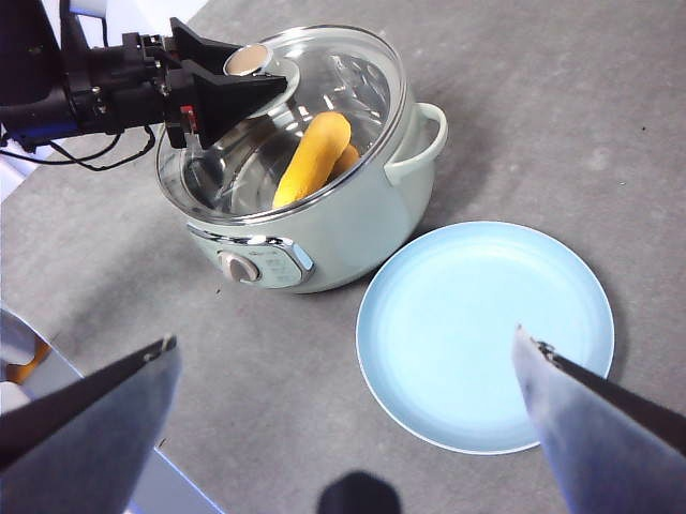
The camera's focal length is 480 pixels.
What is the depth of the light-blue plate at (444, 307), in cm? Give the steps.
Physical size: about 19.7 cm
Edges: (393, 419), (569, 249)
Apparent size = sqrt((569 - 393)^2 + (419 - 249)^2) = 245 px
Depth = focal length * physical size / apparent size = 480 * 19.7 / 245 = 38.6 cm
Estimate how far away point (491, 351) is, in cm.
39.0
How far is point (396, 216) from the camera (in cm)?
41.8
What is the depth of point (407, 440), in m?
0.379
